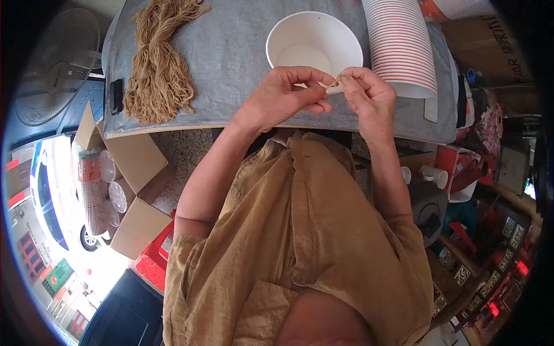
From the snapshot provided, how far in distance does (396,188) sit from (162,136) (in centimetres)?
127.2

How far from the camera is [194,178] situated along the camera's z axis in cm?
25.9

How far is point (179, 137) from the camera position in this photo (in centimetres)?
102.6

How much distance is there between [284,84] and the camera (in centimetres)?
21.1

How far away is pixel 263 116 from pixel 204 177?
0.13m

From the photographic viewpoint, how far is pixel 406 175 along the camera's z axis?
1.943 ft

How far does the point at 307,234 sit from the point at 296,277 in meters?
0.05

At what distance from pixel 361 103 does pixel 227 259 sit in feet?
0.82

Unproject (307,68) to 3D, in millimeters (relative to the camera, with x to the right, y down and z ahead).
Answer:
(42, -144, 214)

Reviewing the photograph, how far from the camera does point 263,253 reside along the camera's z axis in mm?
186

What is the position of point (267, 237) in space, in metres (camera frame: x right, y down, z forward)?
(-0.011, 0.078, 0.201)

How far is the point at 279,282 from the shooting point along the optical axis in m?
0.16

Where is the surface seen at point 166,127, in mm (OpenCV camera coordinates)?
(-284, -116, 383)

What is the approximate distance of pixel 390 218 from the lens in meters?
0.30

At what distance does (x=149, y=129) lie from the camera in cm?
38.3

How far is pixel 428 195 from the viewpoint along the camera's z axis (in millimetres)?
527

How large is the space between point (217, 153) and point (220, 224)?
98 mm
